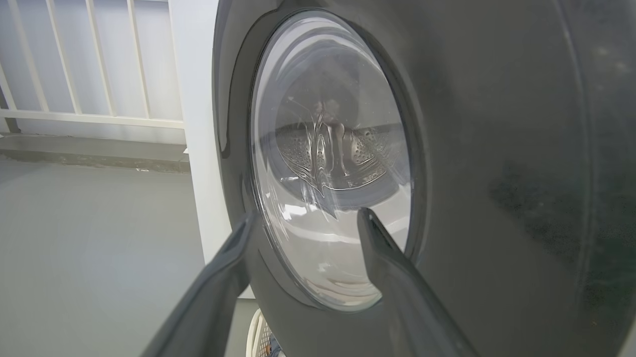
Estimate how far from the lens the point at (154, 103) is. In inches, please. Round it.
46
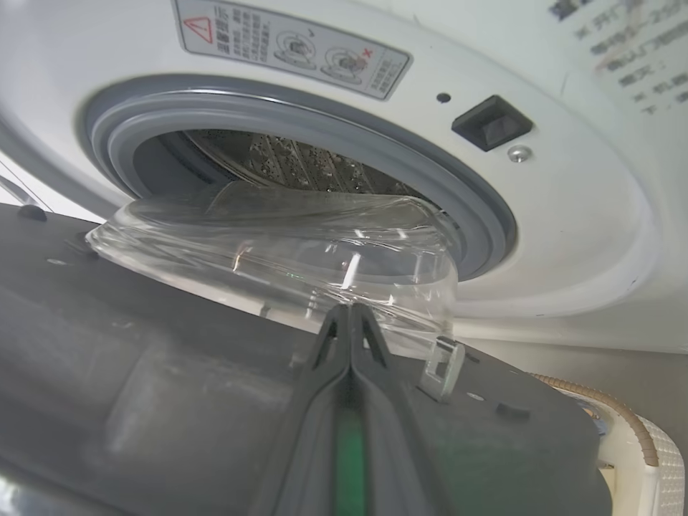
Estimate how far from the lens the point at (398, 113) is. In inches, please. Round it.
6
